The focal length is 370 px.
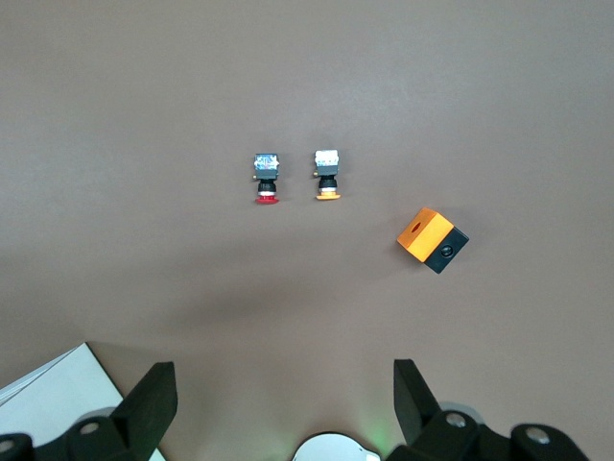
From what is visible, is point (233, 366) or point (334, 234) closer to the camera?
point (334, 234)

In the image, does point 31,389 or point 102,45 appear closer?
point 31,389

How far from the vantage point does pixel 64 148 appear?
60.9 cm

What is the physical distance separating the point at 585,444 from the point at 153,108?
0.985 m

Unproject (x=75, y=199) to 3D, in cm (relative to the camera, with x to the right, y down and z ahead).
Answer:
(-39.7, -5.6, 62.5)

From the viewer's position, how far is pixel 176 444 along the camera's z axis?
2.333ft

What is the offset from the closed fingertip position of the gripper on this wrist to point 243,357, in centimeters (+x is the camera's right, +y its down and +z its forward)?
(-11.0, 16.9, 51.1)

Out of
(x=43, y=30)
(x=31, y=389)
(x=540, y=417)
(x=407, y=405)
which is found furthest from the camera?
(x=540, y=417)

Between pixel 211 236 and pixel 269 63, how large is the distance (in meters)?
0.296

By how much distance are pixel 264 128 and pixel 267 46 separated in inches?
4.88

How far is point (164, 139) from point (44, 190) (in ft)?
0.744

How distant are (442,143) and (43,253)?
70.5cm

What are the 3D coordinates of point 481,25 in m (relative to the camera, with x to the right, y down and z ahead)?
(0.264, -0.317, 0.564)

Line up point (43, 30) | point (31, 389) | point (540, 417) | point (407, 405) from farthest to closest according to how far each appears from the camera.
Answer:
1. point (540, 417)
2. point (43, 30)
3. point (31, 389)
4. point (407, 405)

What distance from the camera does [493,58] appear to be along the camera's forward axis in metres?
0.573

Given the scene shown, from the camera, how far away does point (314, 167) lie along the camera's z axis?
0.610 m

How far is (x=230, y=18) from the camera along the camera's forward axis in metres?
0.569

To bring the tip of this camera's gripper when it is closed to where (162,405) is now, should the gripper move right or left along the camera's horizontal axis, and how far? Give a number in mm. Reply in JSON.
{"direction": "left", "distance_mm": 44}

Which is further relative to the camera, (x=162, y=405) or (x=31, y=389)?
(x=31, y=389)

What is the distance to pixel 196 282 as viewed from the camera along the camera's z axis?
649 millimetres

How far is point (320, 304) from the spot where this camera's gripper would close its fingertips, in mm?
496

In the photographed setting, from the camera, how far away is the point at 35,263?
0.646m

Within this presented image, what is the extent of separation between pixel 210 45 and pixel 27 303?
0.553 m

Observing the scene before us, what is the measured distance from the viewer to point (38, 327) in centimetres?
66.9

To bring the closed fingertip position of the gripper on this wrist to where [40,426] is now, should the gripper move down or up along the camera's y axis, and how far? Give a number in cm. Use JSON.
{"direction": "down", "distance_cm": 20.8}

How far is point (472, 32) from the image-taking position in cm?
56.7

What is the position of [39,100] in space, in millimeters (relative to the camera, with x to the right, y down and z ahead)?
(-437, -213, 595)
